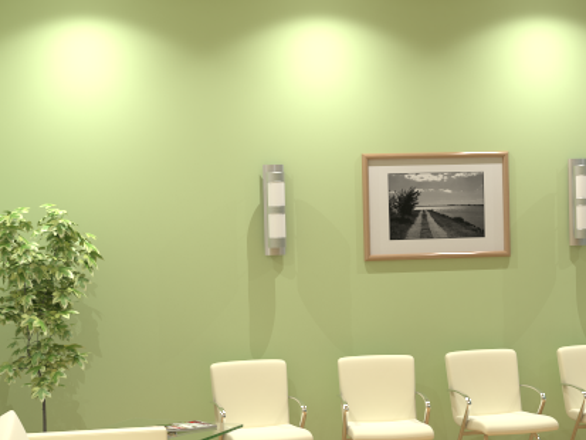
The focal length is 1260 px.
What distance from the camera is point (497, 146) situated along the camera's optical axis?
8394mm

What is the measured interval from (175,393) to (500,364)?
212 cm

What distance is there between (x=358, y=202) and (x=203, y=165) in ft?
3.41

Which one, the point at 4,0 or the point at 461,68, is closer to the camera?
the point at 4,0

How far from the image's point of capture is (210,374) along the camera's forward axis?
7.85 m

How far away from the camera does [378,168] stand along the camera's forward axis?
8.23 m

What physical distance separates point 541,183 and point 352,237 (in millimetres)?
1341

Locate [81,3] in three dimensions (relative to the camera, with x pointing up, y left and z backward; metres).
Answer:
(1.35, 1.32, -7.88)

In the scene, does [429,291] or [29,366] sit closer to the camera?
[29,366]

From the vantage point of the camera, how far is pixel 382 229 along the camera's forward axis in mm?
8245

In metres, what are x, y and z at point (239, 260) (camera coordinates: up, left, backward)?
(-0.26, 0.35, -8.07)

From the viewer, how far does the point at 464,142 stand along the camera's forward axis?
27.4ft

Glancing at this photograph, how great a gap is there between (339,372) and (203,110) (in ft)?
6.17

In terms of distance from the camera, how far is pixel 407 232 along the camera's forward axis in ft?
27.2

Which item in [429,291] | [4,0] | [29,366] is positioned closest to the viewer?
[29,366]

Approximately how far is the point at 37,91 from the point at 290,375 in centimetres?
242

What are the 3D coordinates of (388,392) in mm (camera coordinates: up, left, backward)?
(-1096, -603, -7989)

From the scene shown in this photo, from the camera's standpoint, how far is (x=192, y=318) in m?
8.01

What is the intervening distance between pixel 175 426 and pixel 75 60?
2.42 m

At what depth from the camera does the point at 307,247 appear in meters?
8.15

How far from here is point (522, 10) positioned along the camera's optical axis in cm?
842

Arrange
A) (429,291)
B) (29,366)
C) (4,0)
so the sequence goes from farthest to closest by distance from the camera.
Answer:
(429,291) → (4,0) → (29,366)

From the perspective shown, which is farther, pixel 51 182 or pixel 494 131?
pixel 494 131
